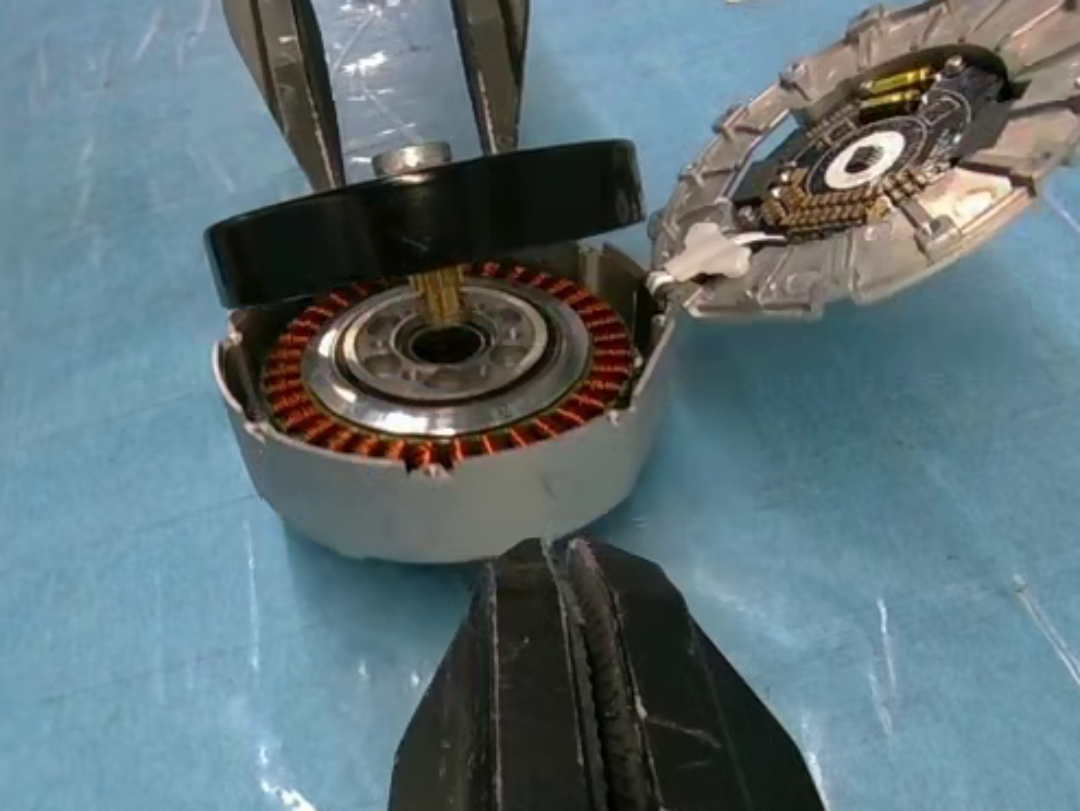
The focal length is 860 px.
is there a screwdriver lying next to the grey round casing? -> no, there's no screwdriver next to it.
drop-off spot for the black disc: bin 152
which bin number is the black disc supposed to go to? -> it's supposed to go to bin 152.
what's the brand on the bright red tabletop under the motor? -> the tabletop is blue, not red
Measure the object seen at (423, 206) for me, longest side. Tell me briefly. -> I'd guess 7.1 cm.
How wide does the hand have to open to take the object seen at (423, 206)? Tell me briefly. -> It's about 1.3 cm across.
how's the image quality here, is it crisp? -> it's a bit soft and grainy, with some glare on the surface, but the main parts are still clear.
